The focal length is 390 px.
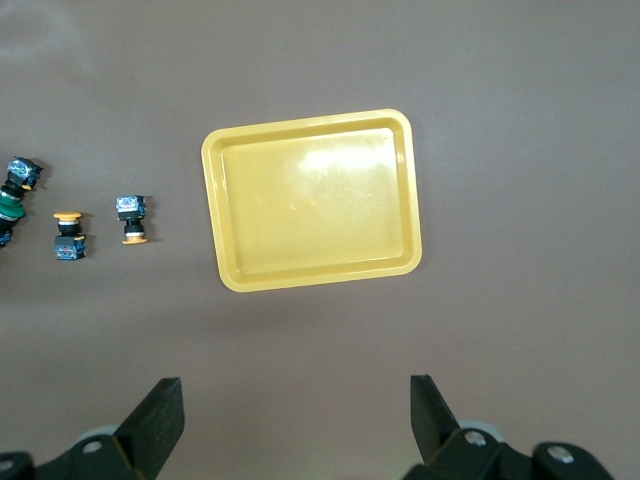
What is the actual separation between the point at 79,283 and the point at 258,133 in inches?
16.19

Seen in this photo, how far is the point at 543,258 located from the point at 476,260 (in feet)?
0.370

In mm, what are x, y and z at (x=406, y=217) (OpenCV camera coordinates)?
(138, -39, 634)

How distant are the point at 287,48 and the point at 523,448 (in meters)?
0.803

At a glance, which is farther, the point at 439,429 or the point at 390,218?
the point at 390,218

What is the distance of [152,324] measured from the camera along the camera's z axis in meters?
0.679

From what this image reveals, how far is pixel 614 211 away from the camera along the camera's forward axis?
0.635 m

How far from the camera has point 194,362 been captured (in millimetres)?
685

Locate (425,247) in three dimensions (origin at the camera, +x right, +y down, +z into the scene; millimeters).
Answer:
(173, 10, 650)

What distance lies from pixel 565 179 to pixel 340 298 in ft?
1.380

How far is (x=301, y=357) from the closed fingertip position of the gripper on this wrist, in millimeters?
535

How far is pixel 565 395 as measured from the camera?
0.676 metres

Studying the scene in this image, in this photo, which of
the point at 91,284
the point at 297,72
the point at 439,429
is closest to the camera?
the point at 439,429

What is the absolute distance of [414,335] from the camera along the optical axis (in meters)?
0.669

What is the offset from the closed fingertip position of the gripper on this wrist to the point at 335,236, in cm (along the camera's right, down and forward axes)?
(3.3, -6.8, 48.8)

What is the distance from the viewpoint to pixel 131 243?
2.081 feet

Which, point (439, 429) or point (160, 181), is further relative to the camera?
point (160, 181)

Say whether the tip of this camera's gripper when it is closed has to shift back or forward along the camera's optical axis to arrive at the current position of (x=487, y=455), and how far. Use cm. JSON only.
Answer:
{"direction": "back", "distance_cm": 6.7}

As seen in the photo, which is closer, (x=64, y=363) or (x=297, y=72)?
(x=297, y=72)

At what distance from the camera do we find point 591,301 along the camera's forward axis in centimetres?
65.4

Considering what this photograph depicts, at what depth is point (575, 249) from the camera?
644mm

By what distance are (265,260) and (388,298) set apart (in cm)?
22.0

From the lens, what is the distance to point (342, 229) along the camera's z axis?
0.650m

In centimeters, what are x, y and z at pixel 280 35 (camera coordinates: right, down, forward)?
(-6.7, -33.0, 61.5)

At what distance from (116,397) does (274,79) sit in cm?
62.5

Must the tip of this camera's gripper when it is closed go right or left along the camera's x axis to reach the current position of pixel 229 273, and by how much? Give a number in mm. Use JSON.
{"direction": "left", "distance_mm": 144}

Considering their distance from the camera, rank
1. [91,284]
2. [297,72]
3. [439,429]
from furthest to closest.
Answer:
[91,284], [297,72], [439,429]
